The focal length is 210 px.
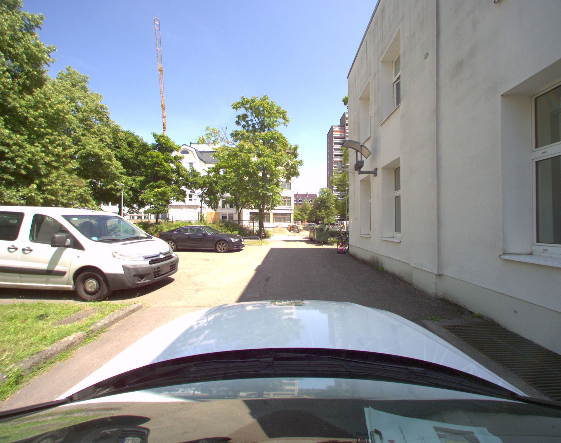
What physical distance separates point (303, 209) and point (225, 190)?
5258 centimetres

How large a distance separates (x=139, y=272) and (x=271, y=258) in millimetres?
5260

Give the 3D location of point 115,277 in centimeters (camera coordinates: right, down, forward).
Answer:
(-332, 111, 412)

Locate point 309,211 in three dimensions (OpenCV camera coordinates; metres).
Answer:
(7.43, -2.52, 63.14)

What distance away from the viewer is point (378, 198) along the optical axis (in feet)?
23.0

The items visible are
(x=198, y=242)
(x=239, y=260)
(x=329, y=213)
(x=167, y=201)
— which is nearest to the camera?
(x=239, y=260)

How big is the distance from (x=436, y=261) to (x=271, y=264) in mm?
5100

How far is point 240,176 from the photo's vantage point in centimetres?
2030

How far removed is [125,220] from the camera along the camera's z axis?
573 cm

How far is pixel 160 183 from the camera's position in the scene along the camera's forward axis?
1914cm

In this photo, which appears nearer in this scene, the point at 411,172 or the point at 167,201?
the point at 411,172

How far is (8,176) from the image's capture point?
912 centimetres

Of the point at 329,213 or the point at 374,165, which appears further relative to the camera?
the point at 329,213

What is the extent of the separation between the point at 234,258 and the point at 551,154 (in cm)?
872

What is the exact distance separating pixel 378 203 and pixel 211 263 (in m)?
6.32

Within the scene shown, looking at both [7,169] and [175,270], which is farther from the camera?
[7,169]

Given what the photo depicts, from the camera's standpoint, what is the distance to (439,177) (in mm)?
4179

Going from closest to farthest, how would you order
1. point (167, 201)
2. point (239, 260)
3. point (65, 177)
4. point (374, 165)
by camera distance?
point (374, 165) → point (239, 260) → point (65, 177) → point (167, 201)

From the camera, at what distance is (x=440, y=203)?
416 cm

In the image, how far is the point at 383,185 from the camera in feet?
22.3

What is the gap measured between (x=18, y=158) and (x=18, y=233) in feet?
27.8

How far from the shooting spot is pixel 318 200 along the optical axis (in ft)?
209

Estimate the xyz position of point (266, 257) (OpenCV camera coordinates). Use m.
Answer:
(-0.77, 1.64, 9.24)
